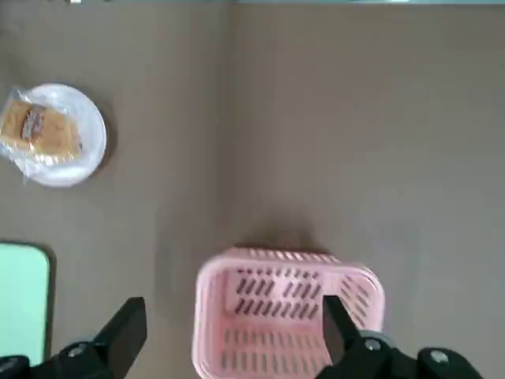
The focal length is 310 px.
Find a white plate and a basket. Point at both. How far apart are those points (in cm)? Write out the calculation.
White plate: pixel (67, 99), depth ~ 56.0 cm
Basket: pixel (258, 308), depth ~ 60.0 cm
Offset in the image plane ~ 53.4 cm
Depth offset = 60.0 - 56.0 = 4.0 cm
Distance = sqrt(offset in the image plane**2 + depth offset**2) = sqrt(53.4**2 + 4.0**2) = 53.5 cm
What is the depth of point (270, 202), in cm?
58.3
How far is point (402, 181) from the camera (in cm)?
57.9
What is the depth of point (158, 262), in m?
0.592
